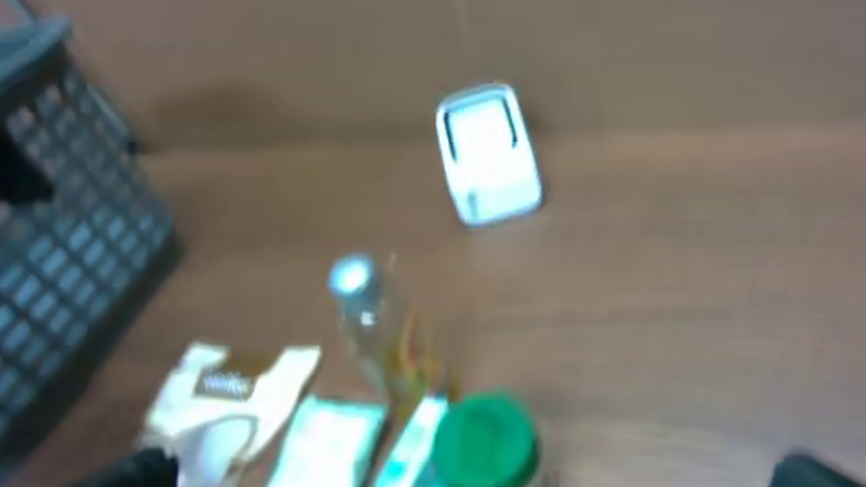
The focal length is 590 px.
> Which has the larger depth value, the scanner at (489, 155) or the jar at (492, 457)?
The scanner.
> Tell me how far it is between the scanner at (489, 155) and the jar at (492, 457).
335 mm.
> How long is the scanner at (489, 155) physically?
147 mm.
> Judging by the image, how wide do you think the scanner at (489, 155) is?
93 mm.
